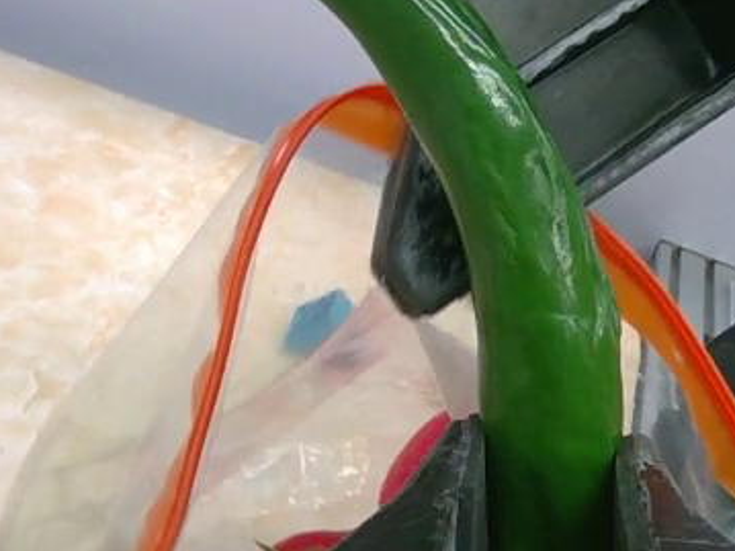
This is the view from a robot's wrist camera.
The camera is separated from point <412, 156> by 149mm.
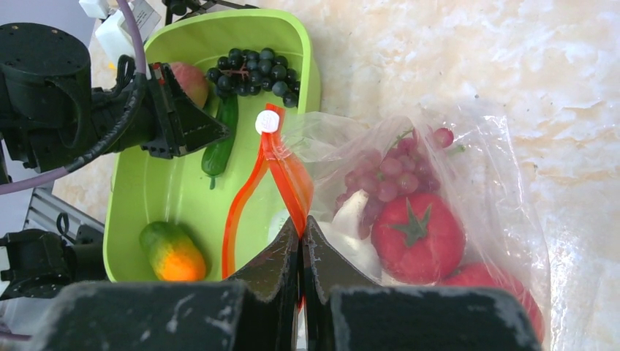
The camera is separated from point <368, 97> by 358mm.
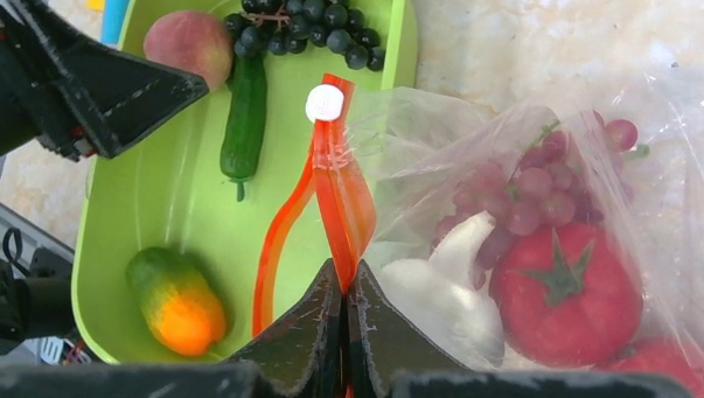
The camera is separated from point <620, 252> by 272mm.
